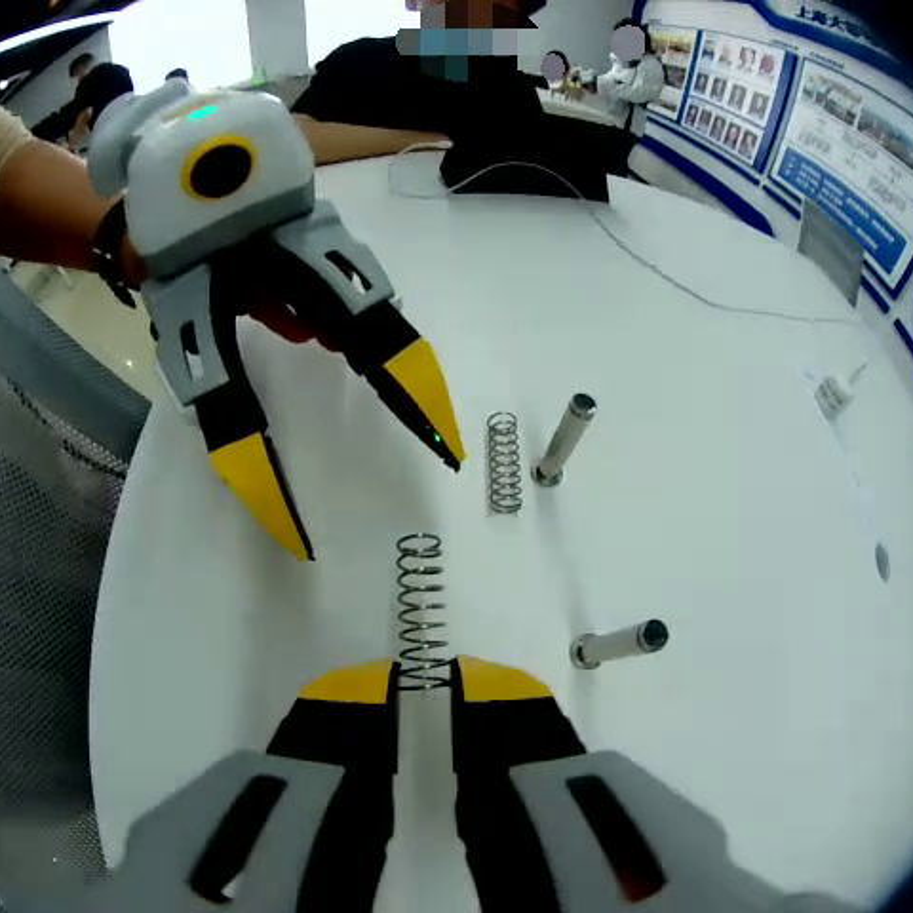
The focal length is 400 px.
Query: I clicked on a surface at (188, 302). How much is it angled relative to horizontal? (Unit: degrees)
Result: 26
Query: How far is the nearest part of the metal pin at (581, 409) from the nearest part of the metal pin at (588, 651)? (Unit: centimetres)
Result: 7.7
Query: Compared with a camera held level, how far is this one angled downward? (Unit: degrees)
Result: 58
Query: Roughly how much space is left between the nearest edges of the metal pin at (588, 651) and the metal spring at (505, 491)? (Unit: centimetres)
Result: 6.7
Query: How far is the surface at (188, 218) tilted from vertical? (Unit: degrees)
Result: 17
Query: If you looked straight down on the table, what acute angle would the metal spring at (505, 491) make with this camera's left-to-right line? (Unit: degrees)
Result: 88
